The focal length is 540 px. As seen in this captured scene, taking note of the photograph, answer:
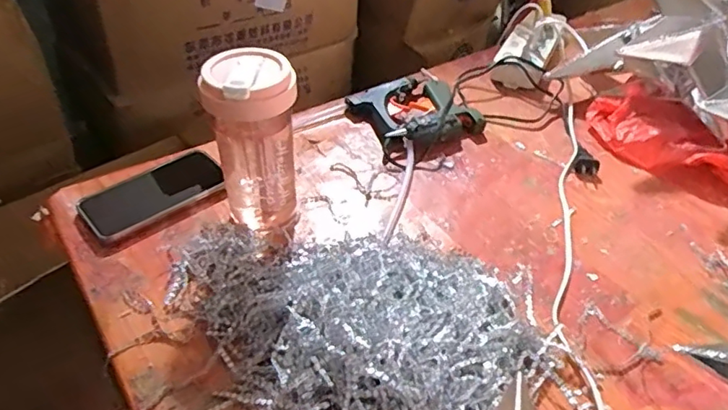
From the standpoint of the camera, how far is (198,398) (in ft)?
1.41

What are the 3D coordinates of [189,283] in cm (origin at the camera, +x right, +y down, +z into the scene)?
(-16.5, 7.4, 51.5)

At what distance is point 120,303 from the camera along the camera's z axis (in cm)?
49.9

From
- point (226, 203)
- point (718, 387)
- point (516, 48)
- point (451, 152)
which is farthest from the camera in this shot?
point (516, 48)

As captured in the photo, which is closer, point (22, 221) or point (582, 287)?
point (582, 287)

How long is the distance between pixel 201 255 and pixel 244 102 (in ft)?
0.55

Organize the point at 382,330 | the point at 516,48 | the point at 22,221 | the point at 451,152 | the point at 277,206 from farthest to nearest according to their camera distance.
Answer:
1. the point at 22,221
2. the point at 516,48
3. the point at 451,152
4. the point at 277,206
5. the point at 382,330

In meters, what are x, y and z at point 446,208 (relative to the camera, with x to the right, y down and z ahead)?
(0.092, 0.004, 0.608)

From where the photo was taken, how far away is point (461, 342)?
1.371 feet

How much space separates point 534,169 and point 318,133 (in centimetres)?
27.8

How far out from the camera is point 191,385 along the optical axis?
1.447 feet

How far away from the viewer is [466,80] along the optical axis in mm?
804

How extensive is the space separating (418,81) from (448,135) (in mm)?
135

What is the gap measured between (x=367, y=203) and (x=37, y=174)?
39.00 inches

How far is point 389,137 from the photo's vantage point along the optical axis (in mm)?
688

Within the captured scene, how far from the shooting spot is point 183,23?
1658 mm

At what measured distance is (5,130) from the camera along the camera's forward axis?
115.8 centimetres

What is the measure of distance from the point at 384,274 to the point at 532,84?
0.48 m

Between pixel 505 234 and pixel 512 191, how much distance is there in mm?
74

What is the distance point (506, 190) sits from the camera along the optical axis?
2.073 ft

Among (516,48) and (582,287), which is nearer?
(582,287)

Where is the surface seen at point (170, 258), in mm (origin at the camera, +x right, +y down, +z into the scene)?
(-189, 52, 531)

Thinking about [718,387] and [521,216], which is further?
[521,216]
